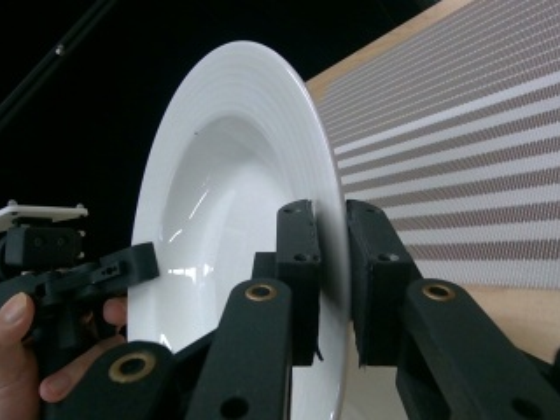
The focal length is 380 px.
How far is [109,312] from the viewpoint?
28.8 cm

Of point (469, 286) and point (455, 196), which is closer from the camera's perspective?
point (469, 286)

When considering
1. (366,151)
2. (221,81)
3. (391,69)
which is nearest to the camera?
(221,81)

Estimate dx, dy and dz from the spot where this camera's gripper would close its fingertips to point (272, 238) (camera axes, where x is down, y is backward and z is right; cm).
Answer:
(0.7, -6.4, -1.7)

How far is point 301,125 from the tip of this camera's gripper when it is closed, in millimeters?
33

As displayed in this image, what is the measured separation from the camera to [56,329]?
0.268 m

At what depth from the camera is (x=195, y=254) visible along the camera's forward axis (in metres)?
0.228

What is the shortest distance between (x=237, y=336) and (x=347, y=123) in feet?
1.309

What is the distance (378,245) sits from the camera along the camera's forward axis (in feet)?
0.259

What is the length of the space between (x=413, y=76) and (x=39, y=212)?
356 mm

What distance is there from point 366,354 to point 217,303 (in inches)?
5.68

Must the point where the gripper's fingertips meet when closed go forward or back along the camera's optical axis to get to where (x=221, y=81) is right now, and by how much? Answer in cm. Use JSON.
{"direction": "forward", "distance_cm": 6.7}

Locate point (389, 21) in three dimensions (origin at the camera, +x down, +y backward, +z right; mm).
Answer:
(-715, -1420, 416)

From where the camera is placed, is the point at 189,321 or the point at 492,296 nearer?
the point at 492,296

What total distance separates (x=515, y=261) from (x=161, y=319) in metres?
0.203

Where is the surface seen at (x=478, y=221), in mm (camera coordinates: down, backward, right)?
(7, -221, 118)

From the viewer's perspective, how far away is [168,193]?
0.233 m

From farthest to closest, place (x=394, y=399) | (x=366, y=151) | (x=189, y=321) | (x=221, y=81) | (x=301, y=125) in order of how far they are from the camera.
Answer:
(x=366, y=151) → (x=189, y=321) → (x=394, y=399) → (x=221, y=81) → (x=301, y=125)

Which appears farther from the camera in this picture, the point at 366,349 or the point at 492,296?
the point at 492,296

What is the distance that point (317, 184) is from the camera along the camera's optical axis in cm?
10.4

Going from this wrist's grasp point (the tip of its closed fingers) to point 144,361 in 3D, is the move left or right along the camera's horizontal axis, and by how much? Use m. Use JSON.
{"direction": "left", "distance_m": 0.034}

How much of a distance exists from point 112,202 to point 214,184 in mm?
1091

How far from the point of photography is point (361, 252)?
3.11 inches

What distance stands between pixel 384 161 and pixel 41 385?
30.8cm

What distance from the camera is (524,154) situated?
8.70 inches

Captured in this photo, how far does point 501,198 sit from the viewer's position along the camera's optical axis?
217mm

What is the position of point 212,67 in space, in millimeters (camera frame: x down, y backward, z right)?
(-68, -182, -32)
